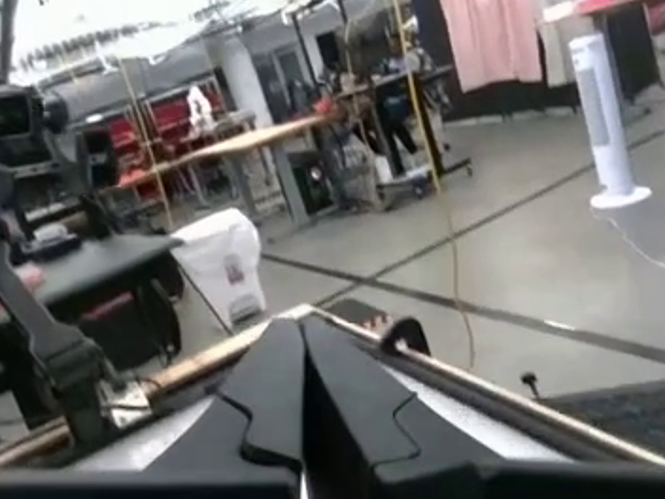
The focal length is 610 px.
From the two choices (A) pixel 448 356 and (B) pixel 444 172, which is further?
(B) pixel 444 172

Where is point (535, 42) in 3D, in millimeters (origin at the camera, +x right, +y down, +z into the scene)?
(1638, -1706, 5384)

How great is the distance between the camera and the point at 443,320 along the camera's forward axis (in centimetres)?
289.7

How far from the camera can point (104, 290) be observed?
1172mm

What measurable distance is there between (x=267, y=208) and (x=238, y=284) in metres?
1.891

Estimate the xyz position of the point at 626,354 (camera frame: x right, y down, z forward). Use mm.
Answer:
(1008, 366, 2335)

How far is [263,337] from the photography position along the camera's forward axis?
0.313 feet

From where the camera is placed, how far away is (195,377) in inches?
34.50

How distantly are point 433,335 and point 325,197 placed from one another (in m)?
2.628

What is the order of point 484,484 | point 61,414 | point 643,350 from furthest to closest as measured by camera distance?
point 643,350
point 61,414
point 484,484

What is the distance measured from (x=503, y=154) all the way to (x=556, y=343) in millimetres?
3089

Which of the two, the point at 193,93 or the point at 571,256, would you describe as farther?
the point at 193,93

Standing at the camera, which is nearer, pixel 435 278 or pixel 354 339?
pixel 354 339

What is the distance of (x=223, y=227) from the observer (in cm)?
340.9

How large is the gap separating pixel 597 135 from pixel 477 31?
89.97 inches

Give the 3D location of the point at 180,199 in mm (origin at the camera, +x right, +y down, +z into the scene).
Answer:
(-1269, -416, 5009)

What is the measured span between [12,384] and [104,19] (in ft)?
14.058

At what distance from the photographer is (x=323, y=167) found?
16.992 feet

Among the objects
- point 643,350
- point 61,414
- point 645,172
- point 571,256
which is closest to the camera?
point 61,414

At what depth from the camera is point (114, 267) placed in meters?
1.200

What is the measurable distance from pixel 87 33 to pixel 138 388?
4437 mm

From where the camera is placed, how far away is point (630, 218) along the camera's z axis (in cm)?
343.5

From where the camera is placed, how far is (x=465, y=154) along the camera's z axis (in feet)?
18.341
